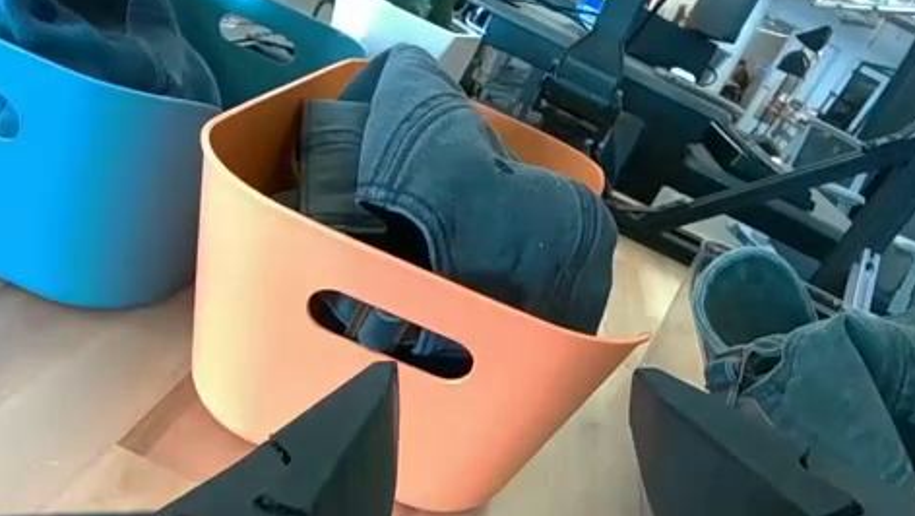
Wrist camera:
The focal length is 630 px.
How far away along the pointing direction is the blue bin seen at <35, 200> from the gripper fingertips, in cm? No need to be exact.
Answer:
I'd say 14cm.
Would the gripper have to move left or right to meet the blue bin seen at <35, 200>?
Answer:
Left for the blue bin seen at <35, 200>.
